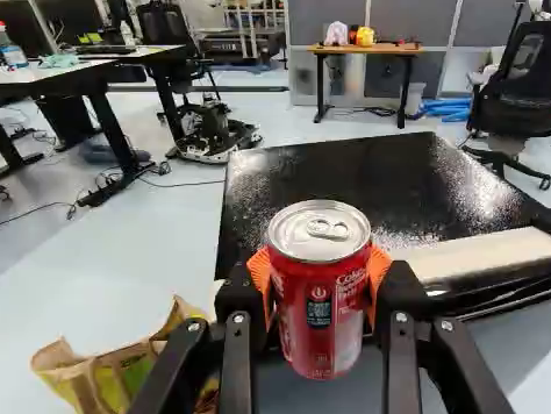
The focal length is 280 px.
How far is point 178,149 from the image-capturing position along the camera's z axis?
7.853ft

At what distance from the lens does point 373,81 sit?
295.1cm

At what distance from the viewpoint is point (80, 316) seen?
1.30 m

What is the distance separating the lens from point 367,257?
0.476 feet

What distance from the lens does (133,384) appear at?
874mm

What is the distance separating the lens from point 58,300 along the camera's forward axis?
1.39 meters

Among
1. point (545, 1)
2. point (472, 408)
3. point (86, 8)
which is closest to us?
point (472, 408)

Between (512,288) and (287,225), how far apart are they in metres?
0.29

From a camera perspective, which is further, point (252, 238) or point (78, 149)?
point (78, 149)

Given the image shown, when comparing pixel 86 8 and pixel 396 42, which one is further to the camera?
pixel 396 42

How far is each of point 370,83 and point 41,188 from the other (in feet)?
10.18

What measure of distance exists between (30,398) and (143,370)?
51.2cm

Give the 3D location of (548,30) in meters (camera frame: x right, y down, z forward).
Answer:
(1.331, -0.871, 1.143)

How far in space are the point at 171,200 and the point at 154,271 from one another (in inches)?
24.35

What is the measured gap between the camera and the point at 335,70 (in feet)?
10.04

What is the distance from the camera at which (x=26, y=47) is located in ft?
5.79

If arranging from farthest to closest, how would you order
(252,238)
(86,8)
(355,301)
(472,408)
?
(86,8) > (252,238) > (355,301) > (472,408)

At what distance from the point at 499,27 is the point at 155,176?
10.965ft

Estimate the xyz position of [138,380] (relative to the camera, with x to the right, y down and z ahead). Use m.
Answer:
(-0.391, 0.507, 0.876)

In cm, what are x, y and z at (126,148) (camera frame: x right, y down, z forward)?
(-99.3, -39.8, 205.0)

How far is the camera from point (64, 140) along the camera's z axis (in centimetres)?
303.1

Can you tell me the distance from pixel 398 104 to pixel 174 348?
337.7cm

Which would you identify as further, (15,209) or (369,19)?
(369,19)
